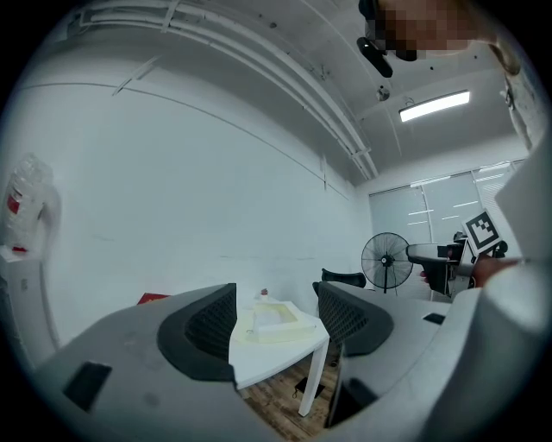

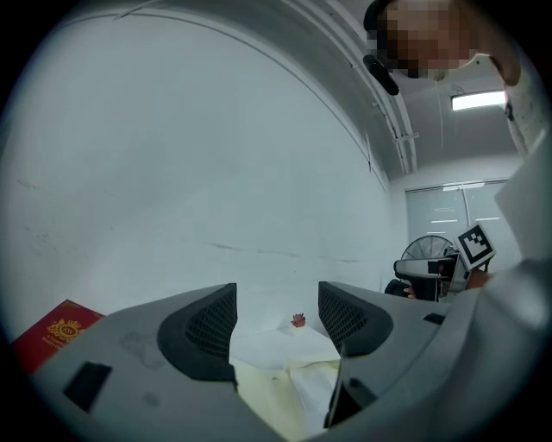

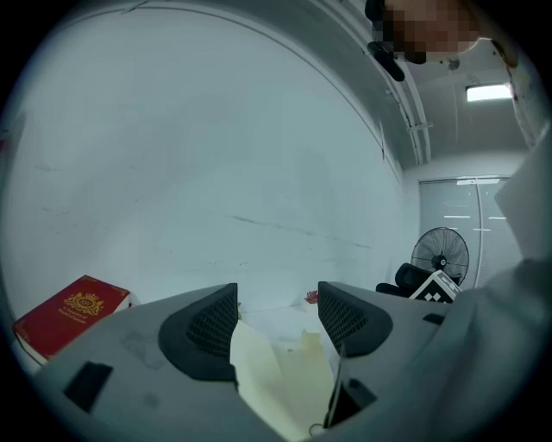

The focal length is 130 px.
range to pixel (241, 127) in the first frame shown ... 101.0 centimeters
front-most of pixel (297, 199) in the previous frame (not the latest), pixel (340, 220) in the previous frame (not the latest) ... pixel (297, 199) in the previous frame (not the latest)
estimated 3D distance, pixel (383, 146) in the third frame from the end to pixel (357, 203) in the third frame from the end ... 159.4 centimeters
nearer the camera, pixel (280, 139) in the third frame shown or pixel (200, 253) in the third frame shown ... pixel (200, 253) in the third frame shown
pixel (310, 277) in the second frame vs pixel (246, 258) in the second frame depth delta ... 15.8 centimeters
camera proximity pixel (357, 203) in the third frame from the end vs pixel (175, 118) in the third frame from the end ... pixel (175, 118) in the third frame from the end
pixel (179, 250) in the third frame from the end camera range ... 63.0 centimeters
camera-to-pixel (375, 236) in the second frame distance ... 113.3 centimeters
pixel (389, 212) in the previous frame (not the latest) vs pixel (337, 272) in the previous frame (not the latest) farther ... pixel (389, 212) in the previous frame (not the latest)
